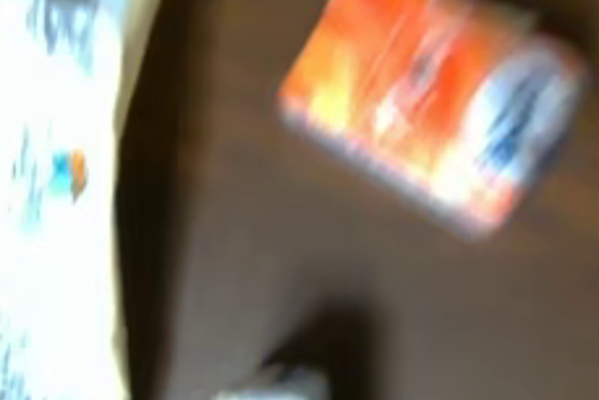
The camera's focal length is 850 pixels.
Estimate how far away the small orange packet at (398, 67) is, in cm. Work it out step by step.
True size ≈ 7.0 cm
Endpoints: (320, 19), (543, 155)
Size in pixels = √((543 - 320)² + (155 - 19)²) = 261 px
Depth = focal length · true size / size in pixels = 850 · 7.0 / 261 = 22.8 cm
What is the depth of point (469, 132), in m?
0.22
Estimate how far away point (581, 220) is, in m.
0.24
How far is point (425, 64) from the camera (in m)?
0.22
